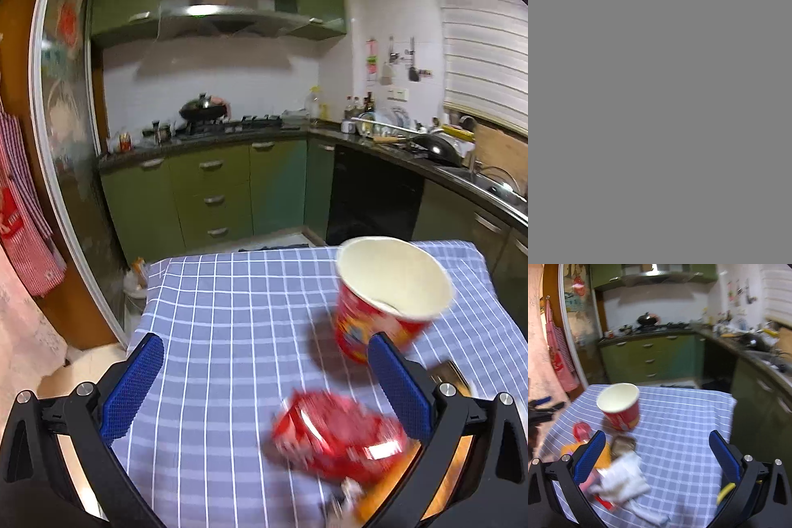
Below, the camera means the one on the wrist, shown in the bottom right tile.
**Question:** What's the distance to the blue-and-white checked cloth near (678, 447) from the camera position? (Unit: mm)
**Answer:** 317 millimeters.

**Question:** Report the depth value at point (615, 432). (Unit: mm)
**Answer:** 372 millimeters.

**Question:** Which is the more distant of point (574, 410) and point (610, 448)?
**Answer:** Point (574, 410).

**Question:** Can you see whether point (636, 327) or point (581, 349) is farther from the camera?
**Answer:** Point (636, 327).

